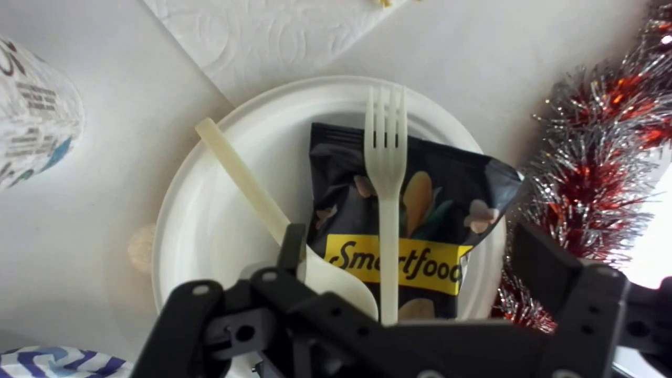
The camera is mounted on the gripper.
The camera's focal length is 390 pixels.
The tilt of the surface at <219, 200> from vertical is 59°.
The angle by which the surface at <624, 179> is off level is 9°.
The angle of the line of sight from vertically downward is 18°.
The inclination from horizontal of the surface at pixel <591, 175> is 22°.
